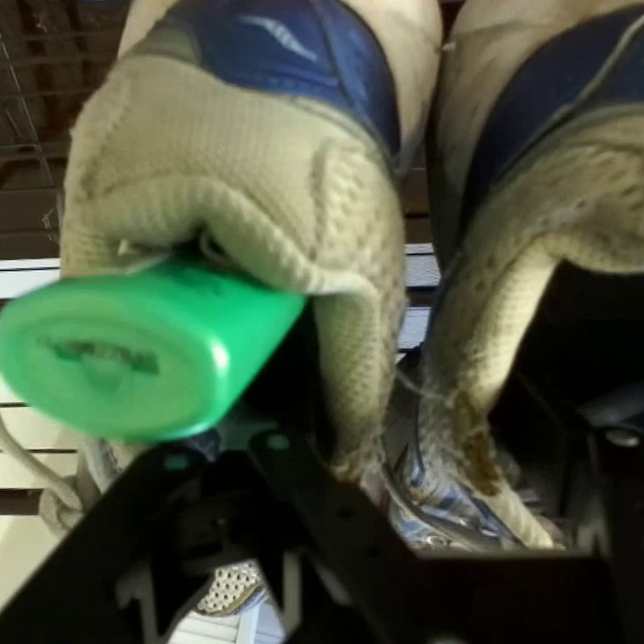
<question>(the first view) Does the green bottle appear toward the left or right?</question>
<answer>Left</answer>
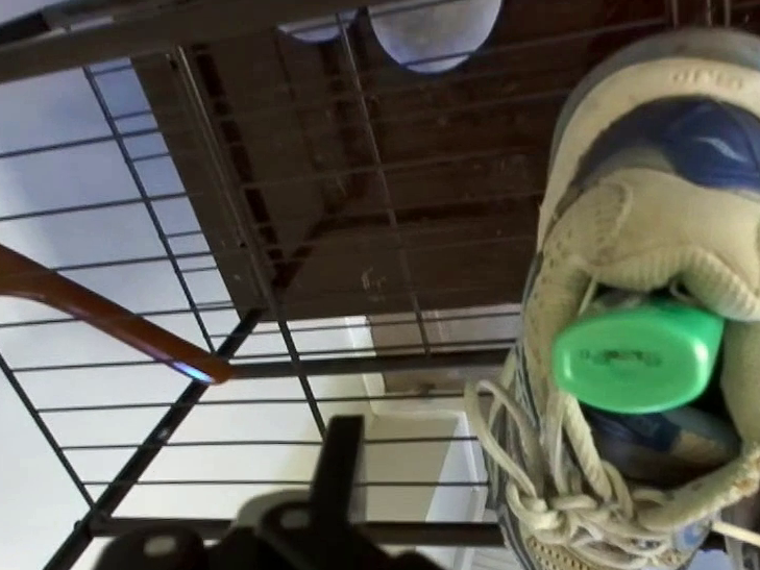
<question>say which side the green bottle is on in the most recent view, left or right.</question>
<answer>Right</answer>
